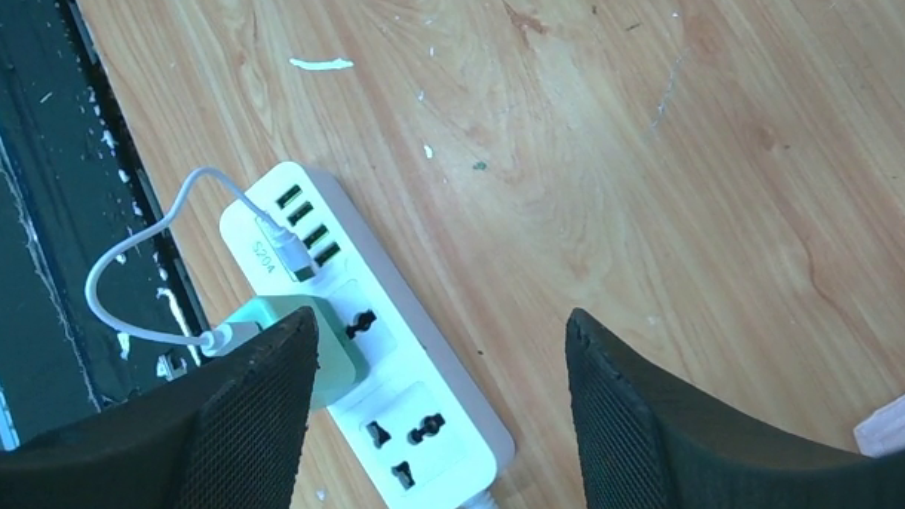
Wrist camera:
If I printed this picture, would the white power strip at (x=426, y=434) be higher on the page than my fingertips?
no
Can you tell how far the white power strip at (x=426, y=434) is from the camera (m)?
about 0.249 m
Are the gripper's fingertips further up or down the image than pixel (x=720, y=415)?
up
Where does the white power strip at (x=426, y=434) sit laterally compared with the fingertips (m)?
left by 0.010 m
